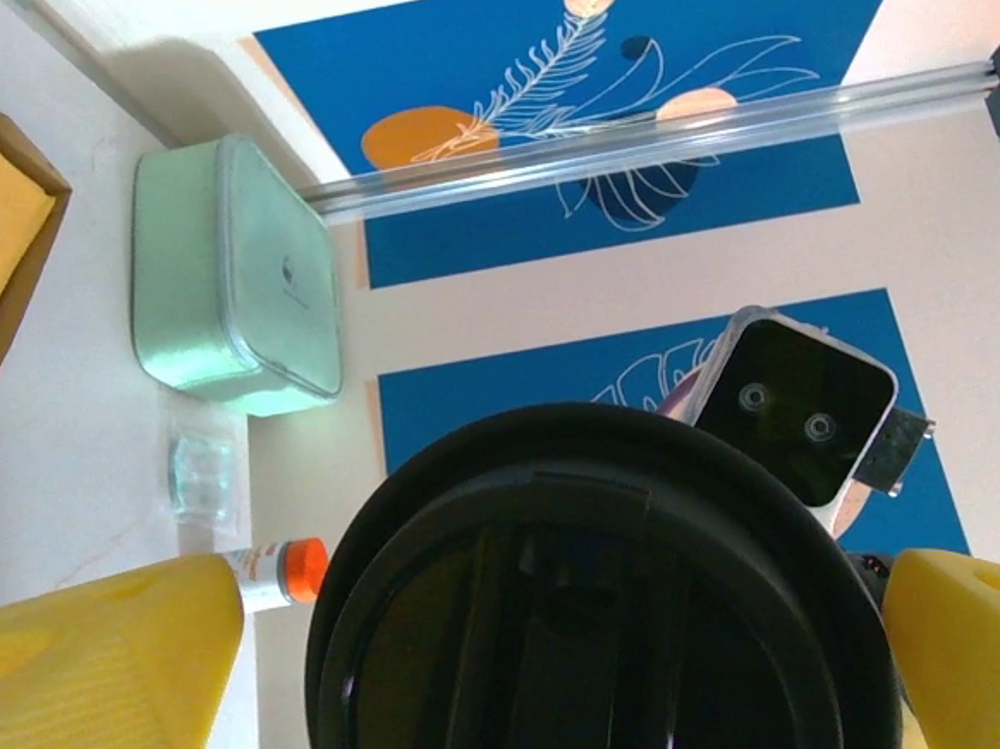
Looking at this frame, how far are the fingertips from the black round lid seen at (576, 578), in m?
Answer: 0.010 metres.
